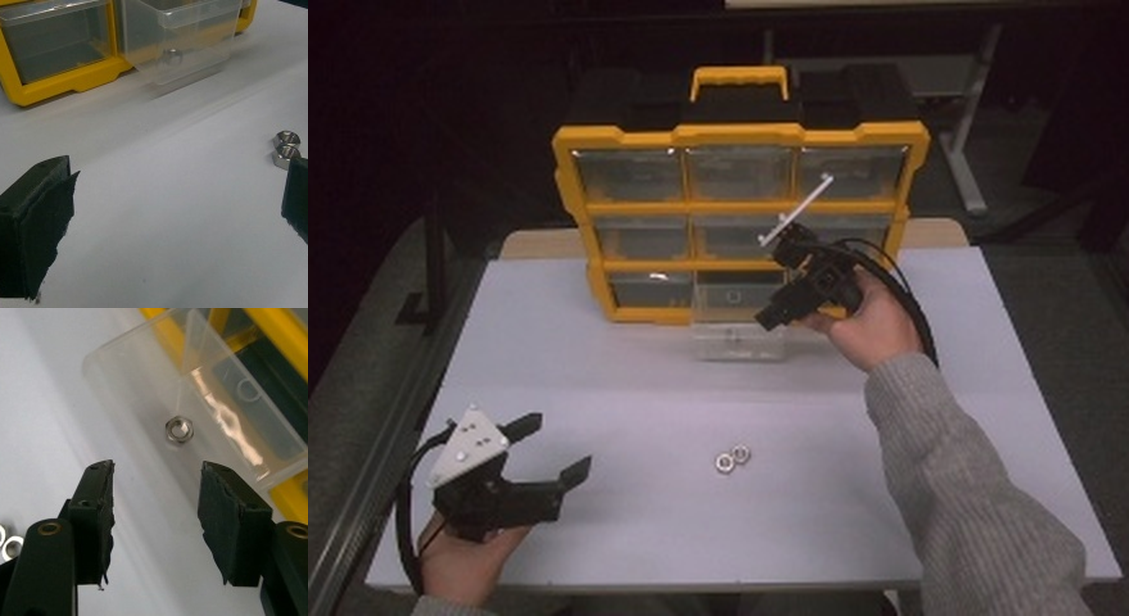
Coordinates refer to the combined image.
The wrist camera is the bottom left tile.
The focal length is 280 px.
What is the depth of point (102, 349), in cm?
16.6
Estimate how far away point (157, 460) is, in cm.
25.0
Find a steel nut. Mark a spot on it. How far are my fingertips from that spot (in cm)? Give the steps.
Where the fingertips would meet: pixel (151, 478), depth ≈ 11.2 cm
Steel nut: pixel (180, 429), depth ≈ 25.5 cm
Ahead = object depth - fingertip depth = 25.5 - 11.2 = 14.3 cm
Right of the fingertips ≈ 3.8 cm
Down from the fingertips ≈ -3.6 cm
Straight-line distance = sqrt(ahead^2 + right^2 + down^2) = sqrt(14.3^2 + 3.8^2 + (-3.6)^2) = 15.2 cm
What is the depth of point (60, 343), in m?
0.293
